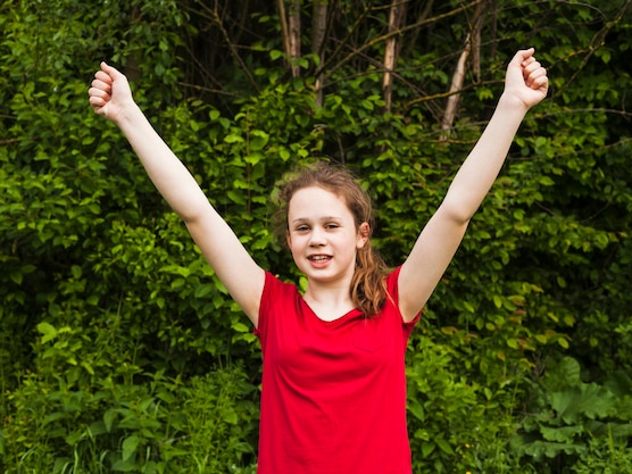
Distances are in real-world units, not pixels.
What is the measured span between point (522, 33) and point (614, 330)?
1.85 metres

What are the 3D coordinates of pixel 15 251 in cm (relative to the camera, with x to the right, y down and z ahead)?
(-160, 8, 498)

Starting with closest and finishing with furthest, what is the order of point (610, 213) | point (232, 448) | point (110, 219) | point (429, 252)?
point (429, 252), point (232, 448), point (110, 219), point (610, 213)

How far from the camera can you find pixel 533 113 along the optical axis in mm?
5445

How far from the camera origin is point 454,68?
574cm

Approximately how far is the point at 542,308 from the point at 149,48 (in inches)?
110

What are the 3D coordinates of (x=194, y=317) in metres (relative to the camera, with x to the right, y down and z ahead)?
(-0.62, 0.41, 4.77)

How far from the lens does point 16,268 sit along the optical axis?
4975mm

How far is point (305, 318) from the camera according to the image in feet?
7.38

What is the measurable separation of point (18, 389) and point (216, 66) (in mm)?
2389

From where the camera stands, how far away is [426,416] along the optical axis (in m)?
4.34

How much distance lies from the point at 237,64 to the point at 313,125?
77cm

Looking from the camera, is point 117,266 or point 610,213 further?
point 610,213

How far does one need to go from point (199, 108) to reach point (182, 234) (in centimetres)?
77

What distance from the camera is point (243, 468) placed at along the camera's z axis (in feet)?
13.5

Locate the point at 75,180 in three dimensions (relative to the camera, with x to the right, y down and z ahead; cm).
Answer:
(-121, -29, 470)

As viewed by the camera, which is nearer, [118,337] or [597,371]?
[118,337]

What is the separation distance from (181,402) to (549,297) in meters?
2.51

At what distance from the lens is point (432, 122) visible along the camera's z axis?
5841mm

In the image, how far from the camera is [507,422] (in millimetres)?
4598

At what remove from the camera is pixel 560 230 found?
5444 millimetres

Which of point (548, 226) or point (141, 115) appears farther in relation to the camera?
point (548, 226)

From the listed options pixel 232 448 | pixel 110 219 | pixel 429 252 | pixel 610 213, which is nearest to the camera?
pixel 429 252
